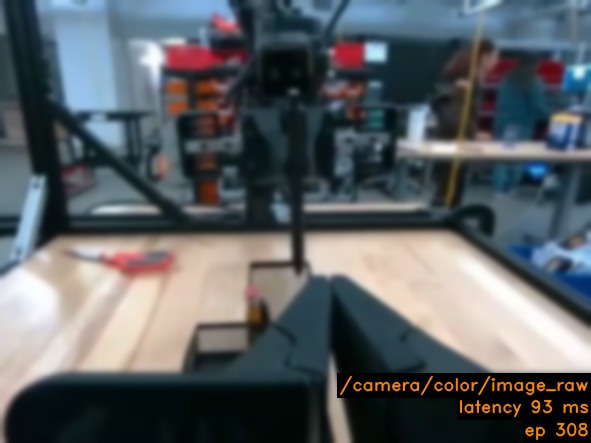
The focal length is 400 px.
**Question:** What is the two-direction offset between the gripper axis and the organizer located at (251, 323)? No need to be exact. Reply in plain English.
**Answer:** 35mm left and 99mm down, then it's aligned.

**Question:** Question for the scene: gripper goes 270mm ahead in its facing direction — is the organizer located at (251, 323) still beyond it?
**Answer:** Nope.

